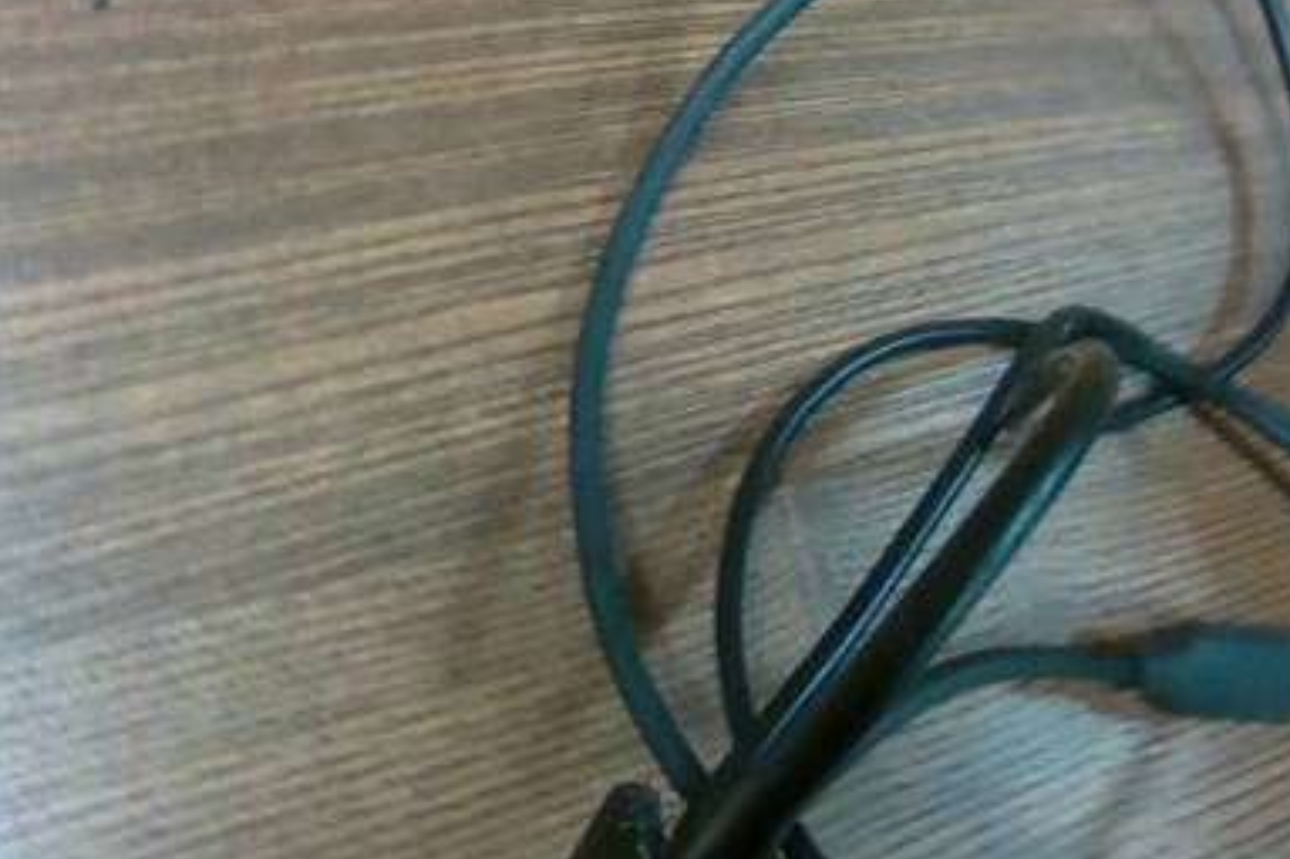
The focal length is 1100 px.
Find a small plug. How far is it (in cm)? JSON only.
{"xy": [1214, 672], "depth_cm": 16.3}
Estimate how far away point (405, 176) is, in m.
0.141
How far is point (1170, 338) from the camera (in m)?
0.184
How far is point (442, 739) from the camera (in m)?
0.127
